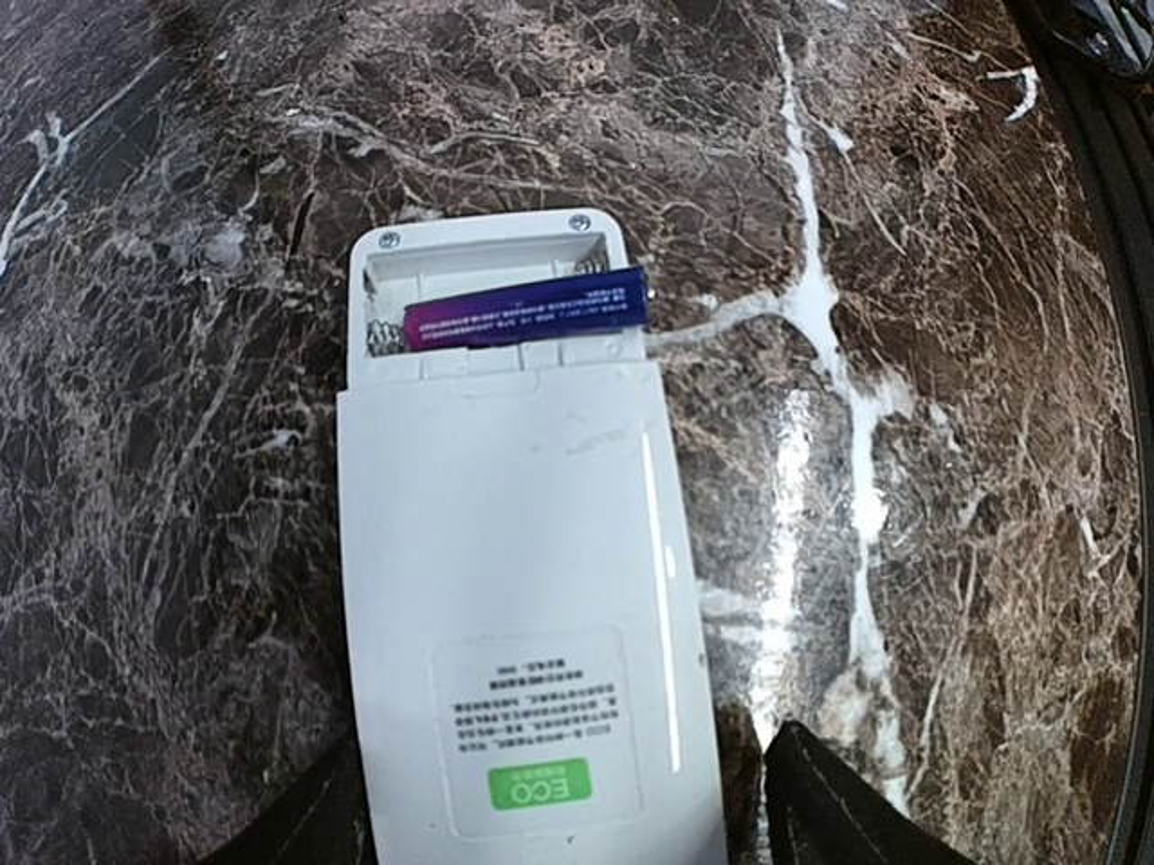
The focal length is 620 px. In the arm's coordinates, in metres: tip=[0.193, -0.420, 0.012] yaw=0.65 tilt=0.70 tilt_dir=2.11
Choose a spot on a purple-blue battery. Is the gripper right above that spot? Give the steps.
Purple-blue battery: pixel (590, 301)
Where the gripper would land: (576, 762)
Offset right in the picture ≈ 0.002 m
Offset up in the picture ≈ 0.075 m
Picture right, in the arm's axes = (cos(yaw), sin(yaw)) = (cos(0.65), sin(0.65)) = (0.796, 0.605)
Picture up, in the arm's axes = (-sin(yaw), cos(yaw)) = (-0.605, 0.796)
Move = offset right * picture right + offset up * picture up = 0.002 * (0.796, 0.605) + 0.075 * (-0.605, 0.796) = (-0.044, 0.061) m
Target = tip + move = (0.193, -0.420) + (-0.044, 0.061) = (0.149, -0.359) m
Distance to move = sqrt((-0.044)^2 + 0.061^2) = 0.075 m
Lined up (within 0.02 m)? 0.075 >= 0.02, so no
